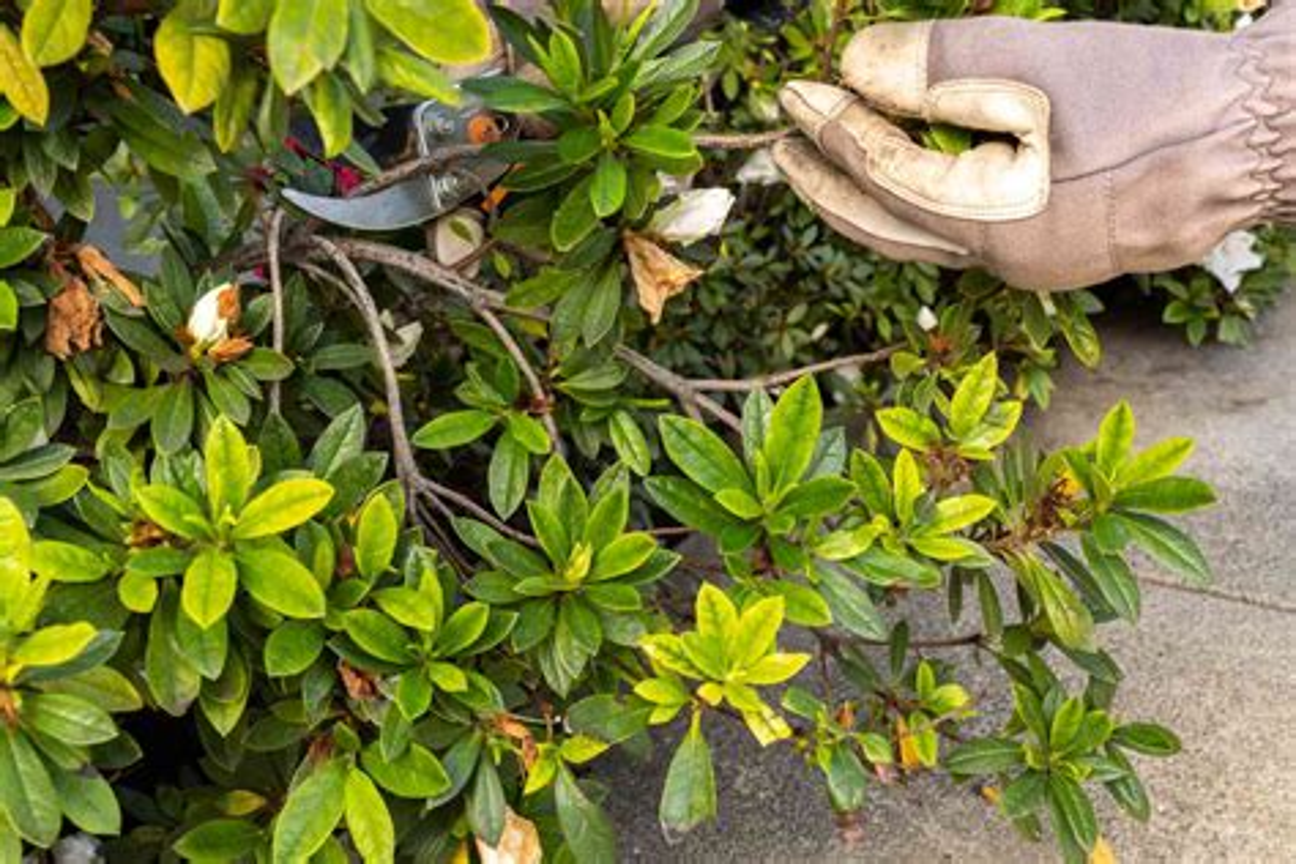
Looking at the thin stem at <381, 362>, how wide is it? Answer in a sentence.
The width across the thin stem at <381, 362> works out to 0.5 cm.
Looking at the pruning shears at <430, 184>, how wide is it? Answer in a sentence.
The width across the pruning shears at <430, 184> works out to 4.5 cm.
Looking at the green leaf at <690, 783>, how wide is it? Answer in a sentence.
The width across the green leaf at <690, 783> works out to 1.8 cm.
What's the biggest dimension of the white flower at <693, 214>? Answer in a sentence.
In real life, the white flower at <693, 214> is about 3.4 cm long.
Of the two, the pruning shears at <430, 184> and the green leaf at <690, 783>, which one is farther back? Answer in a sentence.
Of the pruning shears at <430, 184> and the green leaf at <690, 783>, the camera is farther from the pruning shears.
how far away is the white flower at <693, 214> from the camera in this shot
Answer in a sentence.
Relative to the camera, the white flower at <693, 214> sits at a depth of 87.4 cm.
